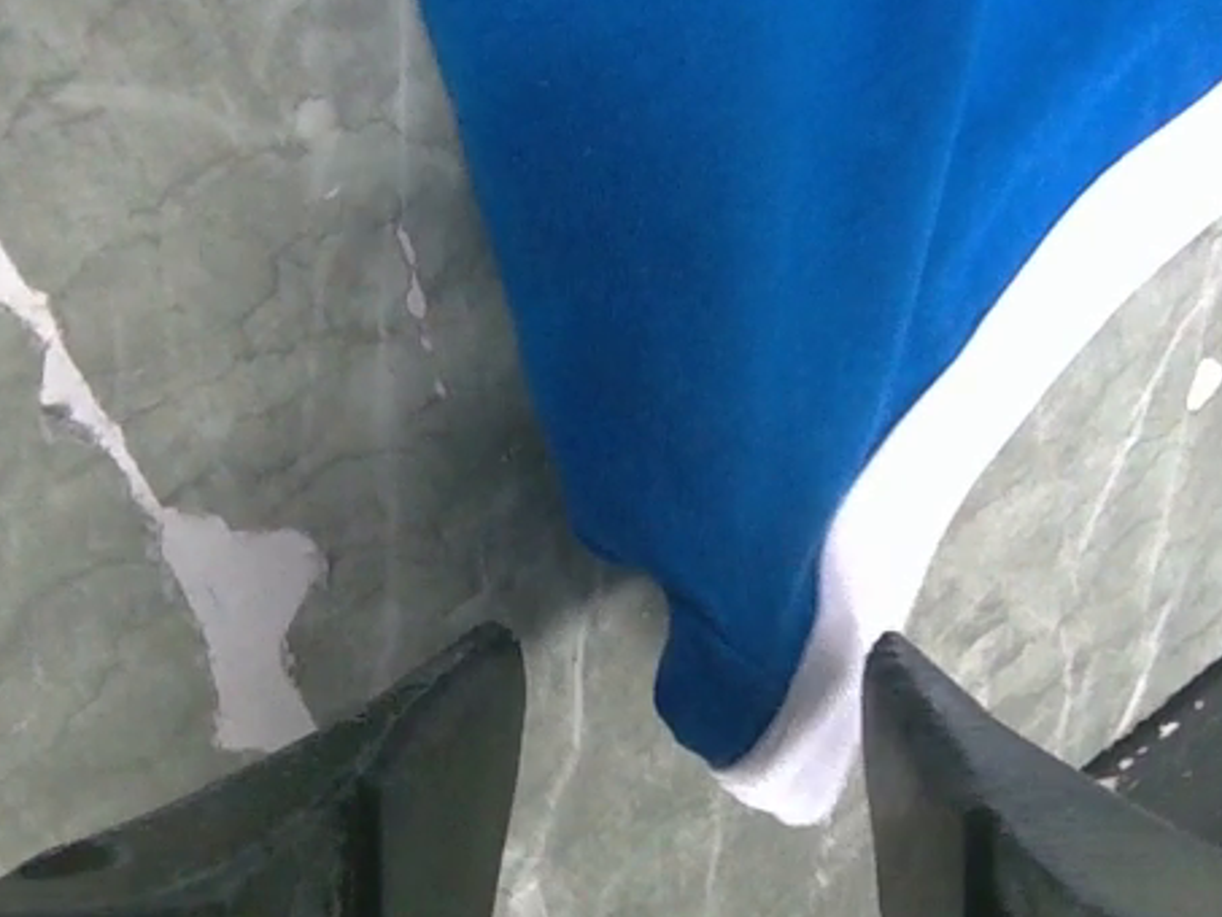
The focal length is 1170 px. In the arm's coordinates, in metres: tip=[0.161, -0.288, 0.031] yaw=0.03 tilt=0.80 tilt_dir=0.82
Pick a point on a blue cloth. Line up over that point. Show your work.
Blue cloth: at (807, 63)
Going straight down, the gripper lands at: (688, 645)
Gap right in the picture ≈ 0.015 m
Gap up in the picture ≈ 0.070 m
Picture right, in the arm's axes = (cos(yaw), sin(yaw)) = (cos(0.03), sin(0.03)) = (1.000, 0.030)
Picture up, in the arm's axes = (-sin(yaw), cos(yaw)) = (-0.030, 1.000)
Move = gap right * picture right + gap up * picture up = 0.015 * (1.000, 0.030) + 0.070 * (-0.030, 1.000) = (0.013, 0.070) m
Goal = tip + move = (0.161, -0.288) + (0.013, 0.070) = (0.174, -0.218) m
Length of the move = sqrt(0.013^2 + 0.070^2) = 0.071 m
Already lined up (within 0.02 m)? 0.071 >= 0.02, so no
